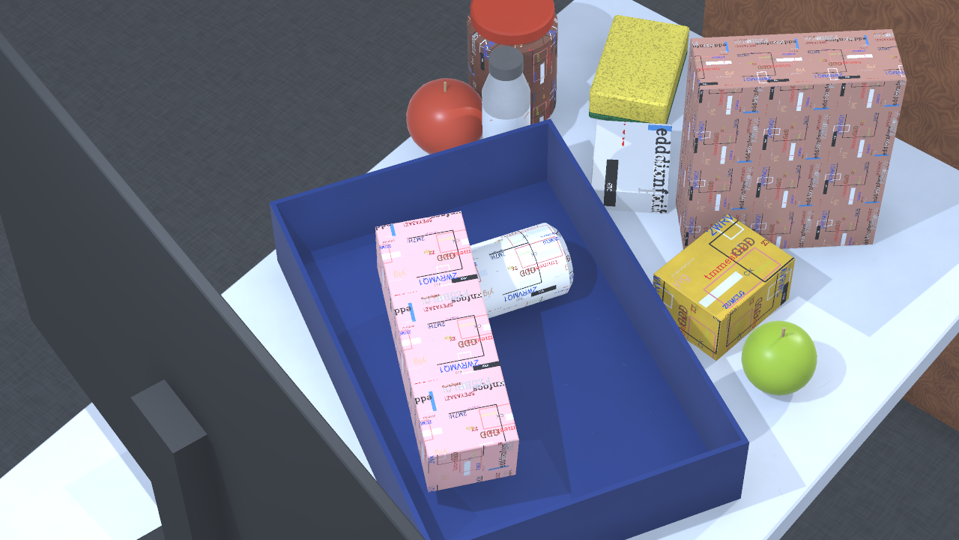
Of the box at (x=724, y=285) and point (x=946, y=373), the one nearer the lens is the box at (x=724, y=285).
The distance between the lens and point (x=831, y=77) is 1.56 meters.
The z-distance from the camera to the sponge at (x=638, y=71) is 1.81 meters.
